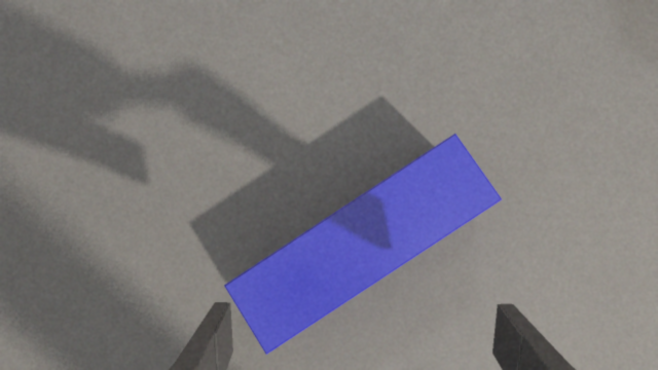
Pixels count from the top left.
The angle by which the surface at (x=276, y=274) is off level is 0 deg.
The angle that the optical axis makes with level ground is 84 deg.
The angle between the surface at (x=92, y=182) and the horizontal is 0 deg.
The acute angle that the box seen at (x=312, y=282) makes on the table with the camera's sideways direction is 33 deg.
